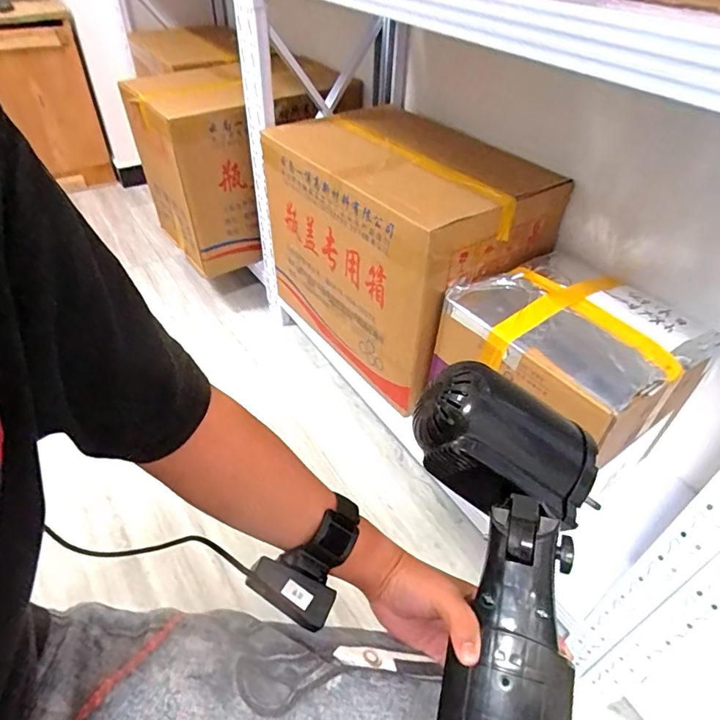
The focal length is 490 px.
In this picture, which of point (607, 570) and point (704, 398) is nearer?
point (704, 398)

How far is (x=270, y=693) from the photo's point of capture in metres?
0.353

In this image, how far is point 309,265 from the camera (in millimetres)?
1157

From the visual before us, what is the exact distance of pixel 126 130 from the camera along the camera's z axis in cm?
199.0

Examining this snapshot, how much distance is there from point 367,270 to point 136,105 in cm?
88.3

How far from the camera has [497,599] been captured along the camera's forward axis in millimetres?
375

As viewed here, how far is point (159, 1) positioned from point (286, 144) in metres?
1.359

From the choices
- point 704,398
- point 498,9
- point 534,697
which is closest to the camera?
point 534,697

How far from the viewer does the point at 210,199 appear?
4.300 ft

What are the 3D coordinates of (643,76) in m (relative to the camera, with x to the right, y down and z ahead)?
(0.259, -0.259, 0.452)

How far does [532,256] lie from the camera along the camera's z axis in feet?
3.422

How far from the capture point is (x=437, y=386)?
0.481 m

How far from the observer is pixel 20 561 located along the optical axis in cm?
26.5

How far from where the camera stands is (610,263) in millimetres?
1033

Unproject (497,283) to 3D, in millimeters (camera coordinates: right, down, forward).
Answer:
(248, -138, 890)

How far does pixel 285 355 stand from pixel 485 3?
1.083 meters

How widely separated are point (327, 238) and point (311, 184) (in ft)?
0.370

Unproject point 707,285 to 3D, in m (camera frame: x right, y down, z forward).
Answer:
(0.609, -0.131, 0.866)

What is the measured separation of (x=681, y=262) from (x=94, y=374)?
3.149ft

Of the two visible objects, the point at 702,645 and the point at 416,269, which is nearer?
the point at 702,645

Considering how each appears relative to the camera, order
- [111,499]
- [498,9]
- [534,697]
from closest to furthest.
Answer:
[534,697]
[498,9]
[111,499]

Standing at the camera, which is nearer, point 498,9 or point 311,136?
point 498,9

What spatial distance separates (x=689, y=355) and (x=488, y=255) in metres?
0.373
